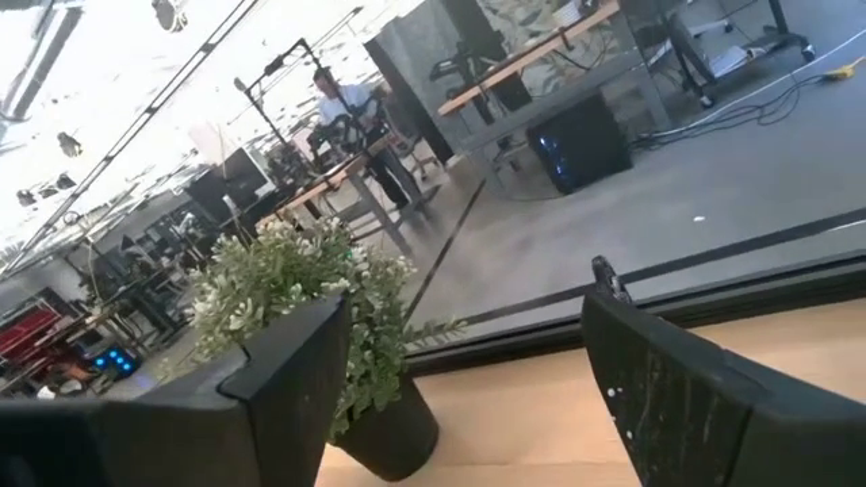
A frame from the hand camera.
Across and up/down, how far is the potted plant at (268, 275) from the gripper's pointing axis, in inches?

It's 4.6 in left and 2.6 in down.

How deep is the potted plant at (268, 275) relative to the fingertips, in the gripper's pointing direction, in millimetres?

Still 162 mm.

